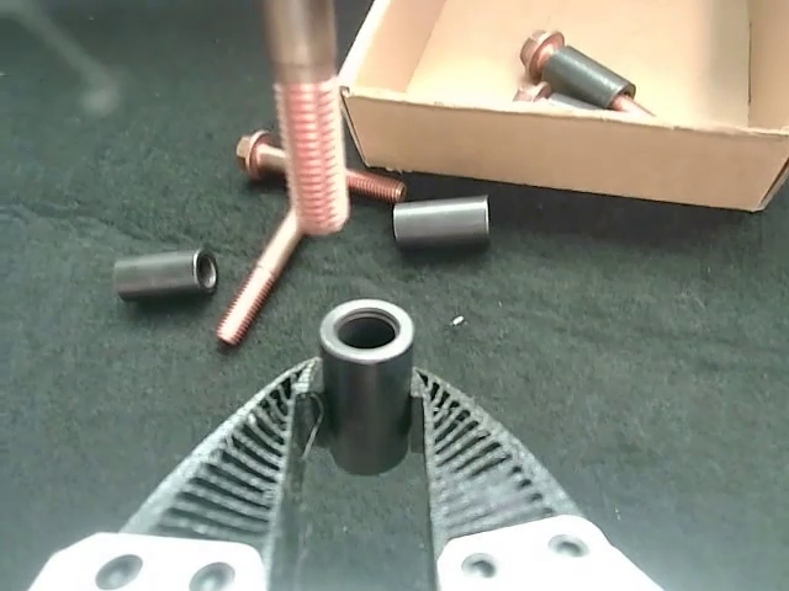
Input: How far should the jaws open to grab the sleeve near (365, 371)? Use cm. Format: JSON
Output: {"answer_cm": 1.8}
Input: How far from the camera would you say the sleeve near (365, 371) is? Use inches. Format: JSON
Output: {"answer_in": 4.3}
